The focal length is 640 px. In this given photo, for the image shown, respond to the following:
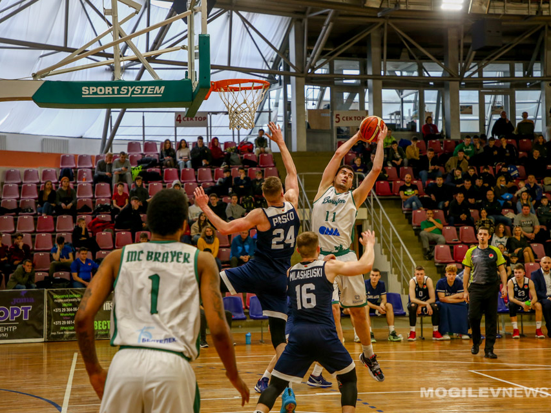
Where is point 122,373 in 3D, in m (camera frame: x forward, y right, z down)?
(2.86, -0.69, 0.76)

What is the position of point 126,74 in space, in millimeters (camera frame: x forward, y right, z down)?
(20758, -4872, -4332)

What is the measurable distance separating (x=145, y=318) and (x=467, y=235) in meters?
14.0

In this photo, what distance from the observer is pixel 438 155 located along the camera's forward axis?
19.8m

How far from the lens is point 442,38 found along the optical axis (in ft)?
78.1

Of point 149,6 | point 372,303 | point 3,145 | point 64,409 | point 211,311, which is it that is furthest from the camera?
point 3,145

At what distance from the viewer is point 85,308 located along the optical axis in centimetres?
307

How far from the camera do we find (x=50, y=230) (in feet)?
49.2

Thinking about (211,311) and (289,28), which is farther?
(289,28)

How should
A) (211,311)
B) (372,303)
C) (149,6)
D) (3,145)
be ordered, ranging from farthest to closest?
(3,145), (149,6), (372,303), (211,311)

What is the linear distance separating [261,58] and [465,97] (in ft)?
27.0

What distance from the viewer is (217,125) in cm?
2355

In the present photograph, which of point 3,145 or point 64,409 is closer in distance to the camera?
point 64,409

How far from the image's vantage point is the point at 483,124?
2468 cm

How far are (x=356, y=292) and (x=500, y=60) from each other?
68.7 feet

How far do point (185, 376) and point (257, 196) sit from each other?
13.1 m

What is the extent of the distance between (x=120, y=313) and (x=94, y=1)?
17237mm

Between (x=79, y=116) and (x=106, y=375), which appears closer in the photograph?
(x=106, y=375)

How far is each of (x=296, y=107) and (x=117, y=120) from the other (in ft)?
19.5

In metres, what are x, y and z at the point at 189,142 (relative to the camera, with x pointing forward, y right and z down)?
(23.44, -3.18, -2.38)

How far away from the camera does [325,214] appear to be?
6876mm

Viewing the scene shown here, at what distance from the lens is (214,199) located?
14629 millimetres

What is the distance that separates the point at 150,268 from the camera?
121 inches
